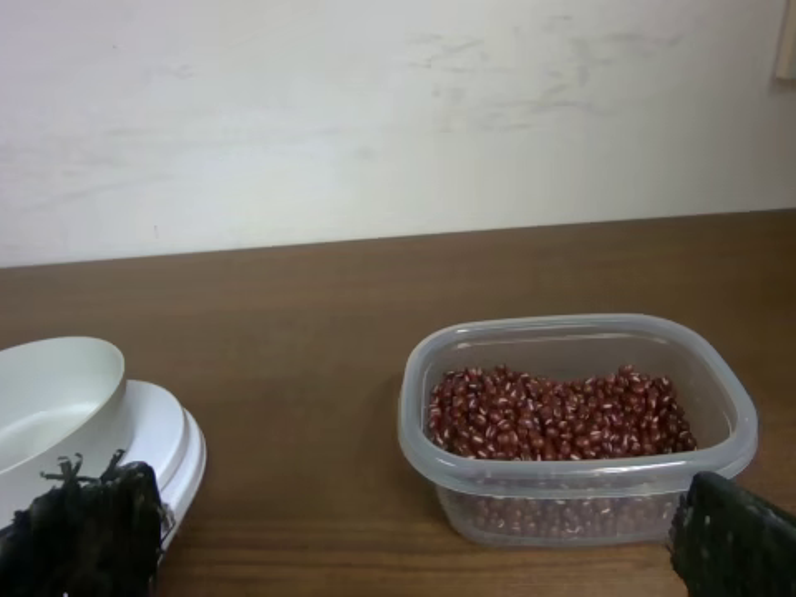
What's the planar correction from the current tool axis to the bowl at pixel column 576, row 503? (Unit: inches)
right by 2.6 in; down by 4.3 in
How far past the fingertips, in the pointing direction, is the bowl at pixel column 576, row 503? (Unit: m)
0.106 m
